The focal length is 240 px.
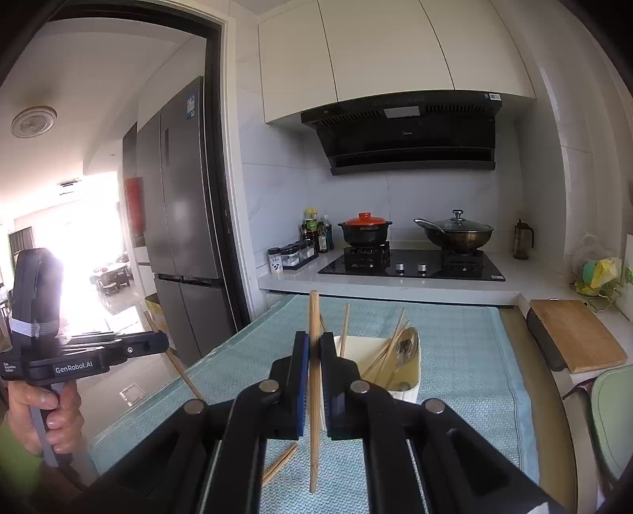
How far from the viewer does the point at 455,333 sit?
0.558 metres

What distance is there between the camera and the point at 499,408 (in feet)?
0.967

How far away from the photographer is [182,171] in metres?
1.019

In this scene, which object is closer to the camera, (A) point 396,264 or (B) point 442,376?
(B) point 442,376

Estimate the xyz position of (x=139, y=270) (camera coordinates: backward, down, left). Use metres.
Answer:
(-2.241, -0.033, 1.951)

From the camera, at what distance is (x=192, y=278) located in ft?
3.983

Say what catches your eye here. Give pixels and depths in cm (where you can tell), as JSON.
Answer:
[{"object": "grey fridge", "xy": [186, 221], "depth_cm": 110.0}, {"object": "wooden cutting board", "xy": [574, 336]}]

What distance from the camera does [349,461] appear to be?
0.938ft

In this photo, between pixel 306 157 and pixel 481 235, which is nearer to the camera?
pixel 481 235

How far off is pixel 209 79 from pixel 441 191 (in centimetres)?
126.9

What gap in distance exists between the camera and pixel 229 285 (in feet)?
3.449

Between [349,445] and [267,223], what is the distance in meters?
0.962

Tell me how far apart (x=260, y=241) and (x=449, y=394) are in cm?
92.2

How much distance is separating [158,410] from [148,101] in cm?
179.5

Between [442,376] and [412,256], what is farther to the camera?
[412,256]

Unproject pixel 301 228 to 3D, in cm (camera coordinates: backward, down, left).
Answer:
(-135.3, -25.2, 6.3)

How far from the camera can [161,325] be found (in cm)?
175.6

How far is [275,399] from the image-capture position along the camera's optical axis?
71 mm
